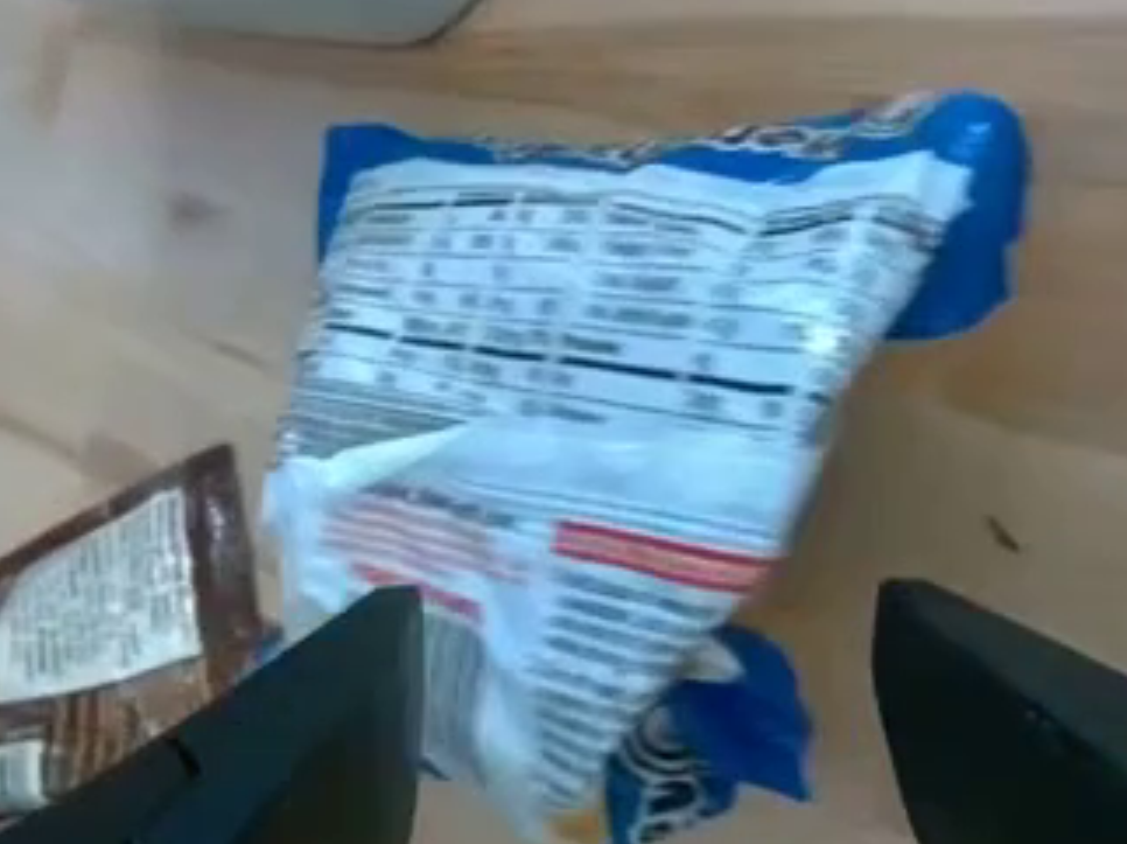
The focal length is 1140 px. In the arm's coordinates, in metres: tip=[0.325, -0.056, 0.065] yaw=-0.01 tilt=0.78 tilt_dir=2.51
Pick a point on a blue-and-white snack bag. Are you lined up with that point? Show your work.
Blue-and-white snack bag: pixel (624, 429)
Spot straight below the gripper: (736, 634)
Offset right in the picture ≈ -0.016 m
Offset up in the picture ≈ 0.022 m
Picture right, in the arm's axes = (cos(yaw), sin(yaw)) = (cos(-0.01), sin(-0.01)) = (1.000, -0.010)
Picture up, in the arm's axes = (-sin(yaw), cos(yaw)) = (0.010, 1.000)
Move = offset right · picture right + offset up · picture up = -0.016 · (1.000, -0.010) + 0.022 · (0.010, 1.000) = (-0.016, 0.022) m
Goal = tip + move = (0.325, -0.056) + (-0.016, 0.022) = (0.309, -0.034) m
Distance to move = √((-0.016)² + 0.022²) = 0.027 m
Lined up (within 0.02 m)? 0.027 ≥ 0.02, so no
